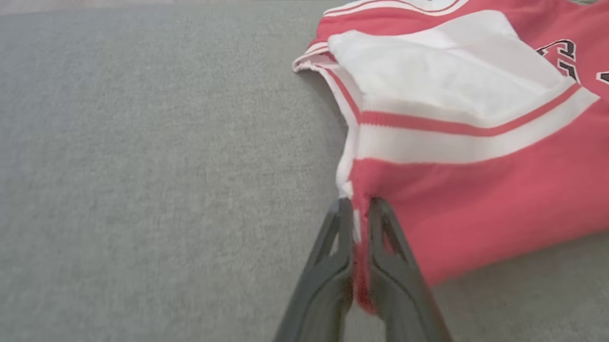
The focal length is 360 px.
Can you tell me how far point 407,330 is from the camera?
0.206ft

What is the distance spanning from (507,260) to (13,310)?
18.9 centimetres

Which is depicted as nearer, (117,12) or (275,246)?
(275,246)

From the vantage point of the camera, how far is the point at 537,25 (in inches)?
9.96

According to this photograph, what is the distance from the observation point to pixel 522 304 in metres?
0.131

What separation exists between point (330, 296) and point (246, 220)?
90 millimetres

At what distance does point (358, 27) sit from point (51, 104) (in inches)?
7.33

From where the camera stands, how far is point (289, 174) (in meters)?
0.172

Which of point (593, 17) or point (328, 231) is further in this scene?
point (593, 17)

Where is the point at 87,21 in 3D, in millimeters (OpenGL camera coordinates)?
(-154, 108, -280)

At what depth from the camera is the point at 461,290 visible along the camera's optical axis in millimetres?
135

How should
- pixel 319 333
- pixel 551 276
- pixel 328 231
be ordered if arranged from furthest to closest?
pixel 551 276, pixel 328 231, pixel 319 333

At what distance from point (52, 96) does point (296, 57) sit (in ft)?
0.454

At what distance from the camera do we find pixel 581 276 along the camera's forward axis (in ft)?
0.446

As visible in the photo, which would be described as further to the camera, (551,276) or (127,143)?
(127,143)

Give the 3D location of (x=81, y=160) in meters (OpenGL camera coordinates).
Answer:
(-0.103, 0.005, -0.182)

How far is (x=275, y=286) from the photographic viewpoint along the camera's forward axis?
0.139 metres

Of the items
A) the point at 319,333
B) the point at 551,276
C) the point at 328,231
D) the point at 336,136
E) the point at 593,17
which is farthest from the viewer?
the point at 593,17

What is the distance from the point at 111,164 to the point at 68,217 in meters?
0.030

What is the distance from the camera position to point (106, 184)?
173 mm

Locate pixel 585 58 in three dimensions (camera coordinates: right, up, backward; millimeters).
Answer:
(204, 83, -234)

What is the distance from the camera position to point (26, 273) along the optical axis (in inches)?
5.78

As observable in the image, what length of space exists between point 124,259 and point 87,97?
0.363 feet
